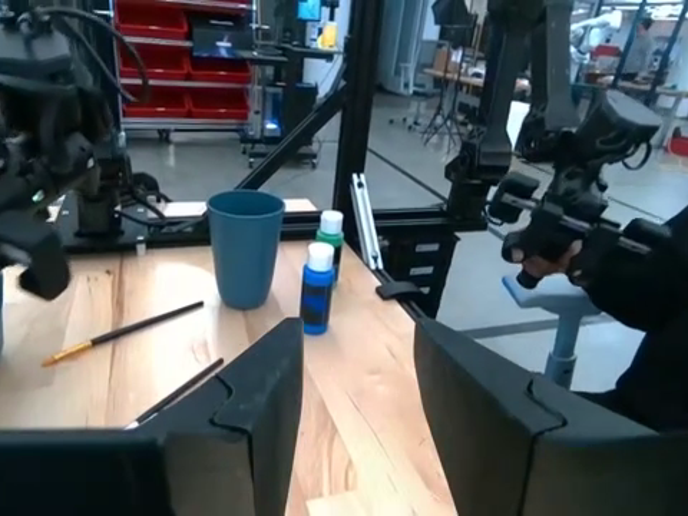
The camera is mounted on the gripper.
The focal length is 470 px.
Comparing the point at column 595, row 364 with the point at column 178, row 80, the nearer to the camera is the point at column 595, row 364.
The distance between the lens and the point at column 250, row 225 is 0.5 metres.
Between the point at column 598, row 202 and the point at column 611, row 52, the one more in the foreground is the point at column 598, row 202.
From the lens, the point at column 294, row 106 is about 4.0 metres away.
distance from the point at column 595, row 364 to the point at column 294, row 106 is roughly 3.1 metres
